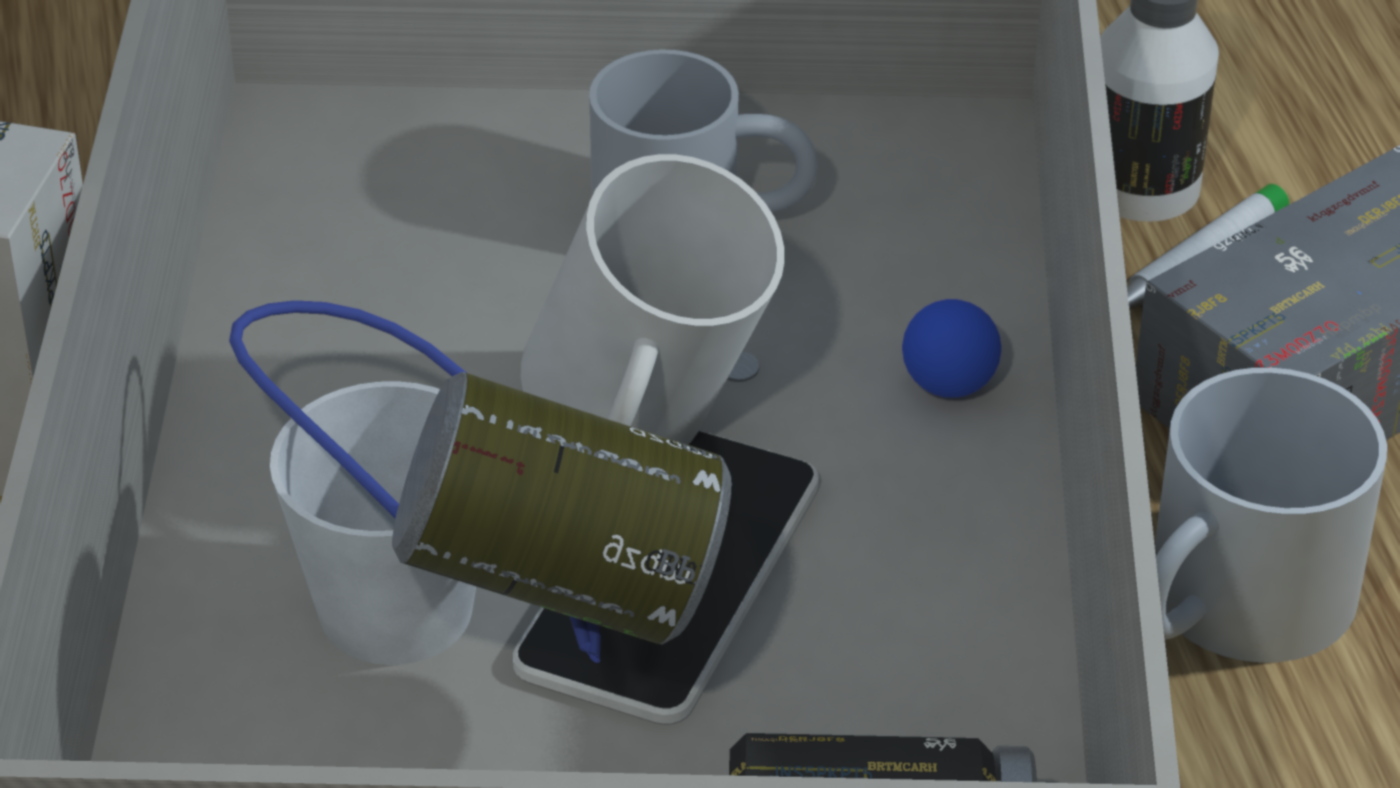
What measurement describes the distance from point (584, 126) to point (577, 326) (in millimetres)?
269

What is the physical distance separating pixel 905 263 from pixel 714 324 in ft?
0.74

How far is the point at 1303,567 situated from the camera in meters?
1.32

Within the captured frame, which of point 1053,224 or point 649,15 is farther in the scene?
point 649,15

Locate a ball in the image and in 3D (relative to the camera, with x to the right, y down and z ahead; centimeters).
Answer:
(951, 348), at (10.7, -1.9, 143.4)

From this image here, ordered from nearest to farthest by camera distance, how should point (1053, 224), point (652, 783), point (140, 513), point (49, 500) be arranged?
point (652, 783), point (49, 500), point (140, 513), point (1053, 224)

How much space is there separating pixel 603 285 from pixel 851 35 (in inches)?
12.69

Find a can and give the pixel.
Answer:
[562, 509]

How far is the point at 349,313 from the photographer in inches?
53.52

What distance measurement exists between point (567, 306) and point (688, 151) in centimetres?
14.9

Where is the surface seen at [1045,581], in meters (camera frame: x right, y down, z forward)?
(0.142, 0.077, 1.380)

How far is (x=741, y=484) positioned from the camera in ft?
4.63

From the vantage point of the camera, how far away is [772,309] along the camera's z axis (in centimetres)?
150.7

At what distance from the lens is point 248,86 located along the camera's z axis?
5.341ft

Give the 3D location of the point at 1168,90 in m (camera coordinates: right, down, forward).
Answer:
(0.210, -0.136, 1.509)

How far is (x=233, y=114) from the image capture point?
161.1 cm

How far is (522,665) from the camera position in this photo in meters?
1.33

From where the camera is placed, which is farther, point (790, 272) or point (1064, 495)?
point (790, 272)

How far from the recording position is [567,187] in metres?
1.57
